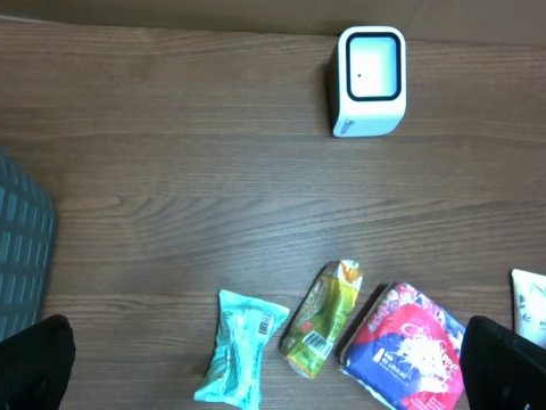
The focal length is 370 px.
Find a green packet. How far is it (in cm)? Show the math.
Position in the image: (325, 308)
Opposite edges: (294, 369), (350, 261)
Apparent span = sqrt((350 - 294)**2 + (369 - 261)**2) = 122 px
True span ~ 13.6 cm
Distance = focal length * true span / apparent span = 370 * 13.6 / 122 = 41.2 cm
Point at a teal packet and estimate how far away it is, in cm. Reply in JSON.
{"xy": [253, 318], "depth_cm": 43.1}
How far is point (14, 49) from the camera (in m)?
0.510
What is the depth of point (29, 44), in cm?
51.3
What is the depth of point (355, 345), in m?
0.422
